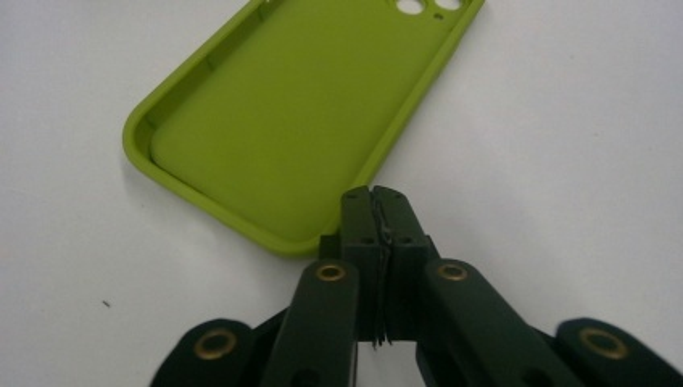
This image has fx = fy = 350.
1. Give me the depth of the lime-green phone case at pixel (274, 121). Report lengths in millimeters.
129mm
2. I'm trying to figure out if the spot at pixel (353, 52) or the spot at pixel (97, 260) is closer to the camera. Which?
the spot at pixel (97, 260)
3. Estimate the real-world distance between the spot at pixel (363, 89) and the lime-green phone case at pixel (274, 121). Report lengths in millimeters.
40mm
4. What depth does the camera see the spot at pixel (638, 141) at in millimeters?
143mm
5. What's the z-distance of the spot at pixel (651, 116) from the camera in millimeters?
149mm
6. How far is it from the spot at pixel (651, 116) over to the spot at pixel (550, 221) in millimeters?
75mm
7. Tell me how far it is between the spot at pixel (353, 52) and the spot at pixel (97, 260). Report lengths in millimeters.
124mm
